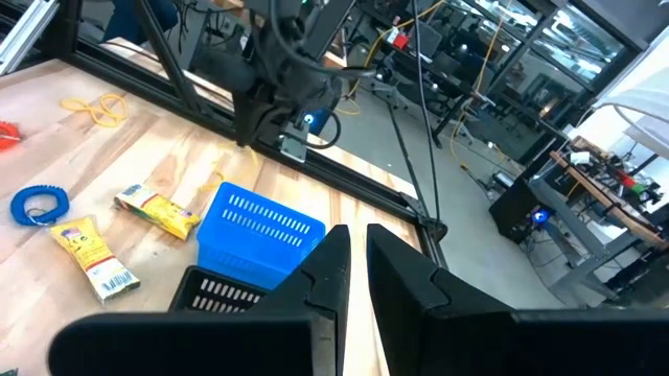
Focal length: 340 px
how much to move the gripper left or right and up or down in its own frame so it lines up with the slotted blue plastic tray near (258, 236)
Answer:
left: 11.5 cm, down: 17.9 cm
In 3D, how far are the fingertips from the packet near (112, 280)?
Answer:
30.6 cm
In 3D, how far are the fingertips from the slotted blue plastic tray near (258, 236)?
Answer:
38.7 cm
